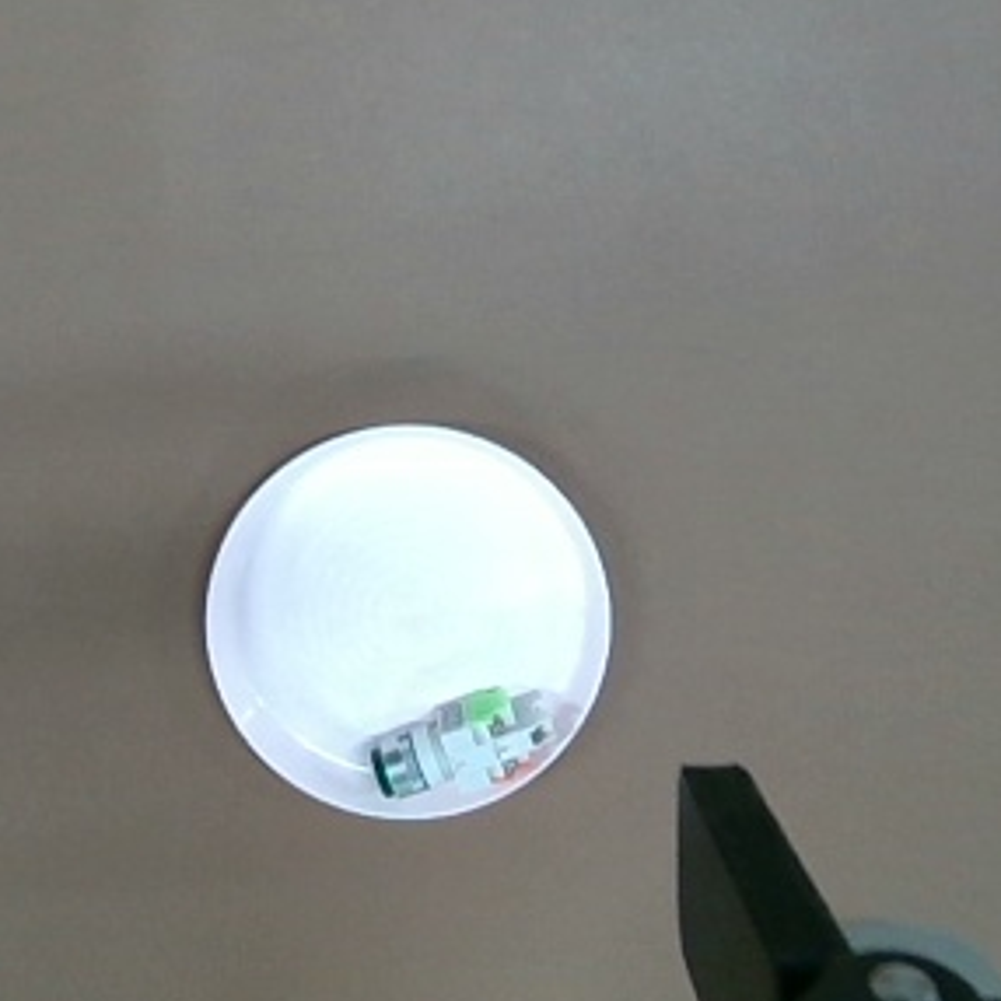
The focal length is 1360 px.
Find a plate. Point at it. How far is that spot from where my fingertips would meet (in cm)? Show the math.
Where the fingertips would meet: at (279, 796), depth ≈ 16.4 cm
Plate: at (411, 568), depth ≈ 62.5 cm
Forward = object depth − fingertip depth = 62.5 − 16.4 = 46.1 cm
Right of the fingertips ≈ 3.0 cm
Down from the fingertips ≈ 6.3 cm
Distance = √(forward² + right² + down²) = √(46.1² + 3.0² + 6.3²) = 46.6 cm
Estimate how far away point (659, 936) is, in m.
0.644
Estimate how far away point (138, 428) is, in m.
0.628
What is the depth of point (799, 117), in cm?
61.2
